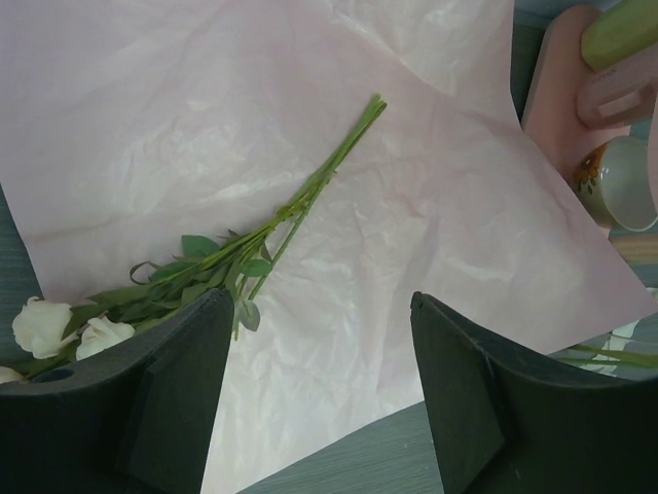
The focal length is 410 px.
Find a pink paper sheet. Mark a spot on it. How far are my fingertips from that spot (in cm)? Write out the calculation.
Where the fingertips would meet: pixel (320, 298), depth: about 14.9 cm
Pink paper sheet: pixel (160, 120), depth: about 37.0 cm
Ahead = object depth - fingertip depth = 37.0 - 14.9 = 22.1 cm
Right of the fingertips: about -15.3 cm
Down from the fingertips: about -13.6 cm
Total distance = sqrt(ahead^2 + right^2 + down^2) = sqrt(22.1^2 + (-15.3)^2 + (-13.6)^2) = 30.1 cm
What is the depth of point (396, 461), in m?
0.434
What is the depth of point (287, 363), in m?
0.400
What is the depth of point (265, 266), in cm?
36.3
